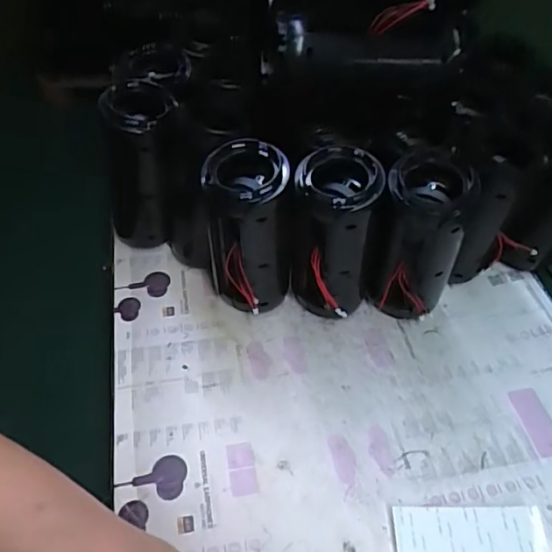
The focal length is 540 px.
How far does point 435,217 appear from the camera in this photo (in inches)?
14.67

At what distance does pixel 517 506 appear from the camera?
35.8 centimetres

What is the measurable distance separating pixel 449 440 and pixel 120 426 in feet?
0.79

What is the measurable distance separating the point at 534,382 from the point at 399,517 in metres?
0.17

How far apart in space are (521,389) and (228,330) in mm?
241

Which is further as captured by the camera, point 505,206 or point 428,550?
point 505,206

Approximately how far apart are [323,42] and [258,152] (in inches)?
3.52

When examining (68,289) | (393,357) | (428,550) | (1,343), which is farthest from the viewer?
(1,343)

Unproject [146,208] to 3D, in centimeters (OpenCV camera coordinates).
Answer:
(-11.6, -6.0, 48.7)

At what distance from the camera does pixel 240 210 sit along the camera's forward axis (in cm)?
37.3

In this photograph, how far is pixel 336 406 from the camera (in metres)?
0.41

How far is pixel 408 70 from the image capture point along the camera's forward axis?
42.9 centimetres

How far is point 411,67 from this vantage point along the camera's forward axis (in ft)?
1.40

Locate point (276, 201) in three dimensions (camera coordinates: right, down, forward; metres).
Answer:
(0.000, -0.052, 0.381)

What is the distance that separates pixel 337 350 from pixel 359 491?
0.383 feet

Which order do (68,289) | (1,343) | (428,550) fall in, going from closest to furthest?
(428,550)
(68,289)
(1,343)

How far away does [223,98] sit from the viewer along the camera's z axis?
460mm

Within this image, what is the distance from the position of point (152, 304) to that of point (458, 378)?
0.27 m

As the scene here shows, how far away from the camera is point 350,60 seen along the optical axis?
404 mm

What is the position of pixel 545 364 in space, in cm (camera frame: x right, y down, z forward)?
(22.0, 7.3, 44.4)

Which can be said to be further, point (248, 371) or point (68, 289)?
point (68, 289)

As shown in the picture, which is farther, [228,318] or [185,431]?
[228,318]

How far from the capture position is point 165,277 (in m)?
0.50
